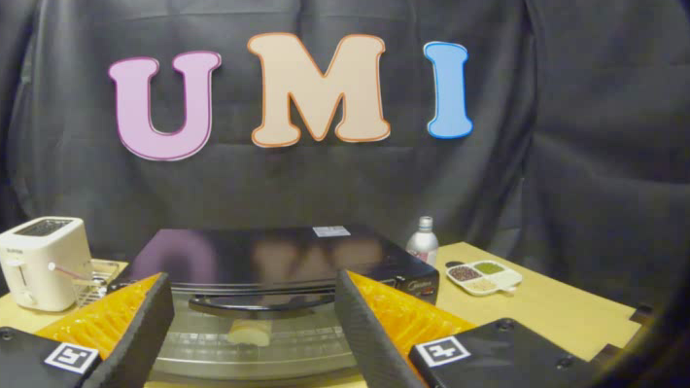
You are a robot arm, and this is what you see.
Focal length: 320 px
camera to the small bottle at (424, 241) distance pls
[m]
0.589 meters
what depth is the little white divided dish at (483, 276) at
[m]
0.626 meters
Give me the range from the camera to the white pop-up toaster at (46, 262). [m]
0.302 meters
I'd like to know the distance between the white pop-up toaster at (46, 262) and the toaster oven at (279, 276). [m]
0.359 meters
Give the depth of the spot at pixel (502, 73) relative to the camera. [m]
0.883 meters
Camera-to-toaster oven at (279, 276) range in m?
0.300 meters
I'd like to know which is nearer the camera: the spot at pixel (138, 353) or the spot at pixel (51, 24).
the spot at pixel (138, 353)
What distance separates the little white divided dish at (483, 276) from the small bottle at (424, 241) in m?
0.192 meters
